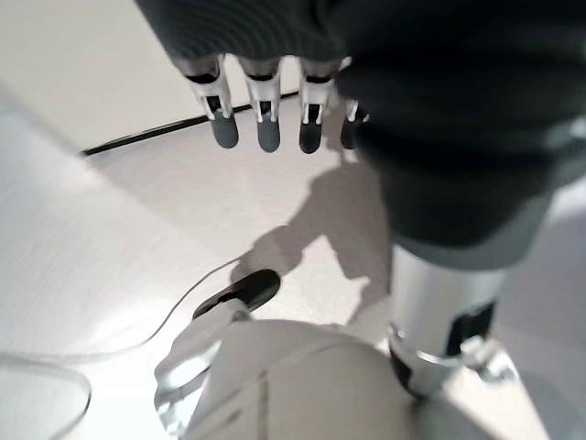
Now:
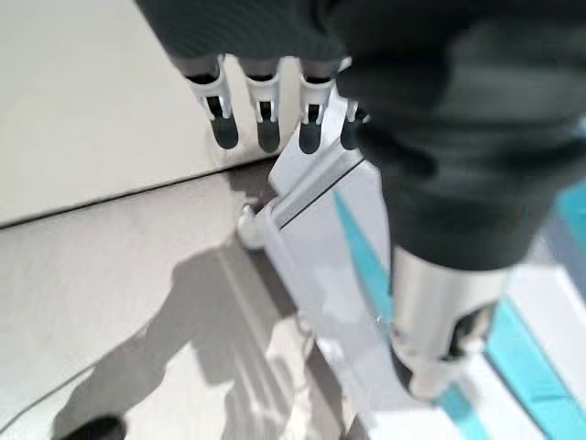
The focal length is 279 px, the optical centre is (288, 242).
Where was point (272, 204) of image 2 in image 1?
hidden
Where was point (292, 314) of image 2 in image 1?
hidden
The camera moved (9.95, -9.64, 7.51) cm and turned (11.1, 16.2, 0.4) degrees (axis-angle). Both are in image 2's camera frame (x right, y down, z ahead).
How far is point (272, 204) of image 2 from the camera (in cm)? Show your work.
Match in image 1: hidden, so can't triangulate
Depth ≈ 51.4 cm
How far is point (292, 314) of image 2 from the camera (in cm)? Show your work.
Match in image 1: hidden, so can't triangulate
Depth ≈ 64.0 cm
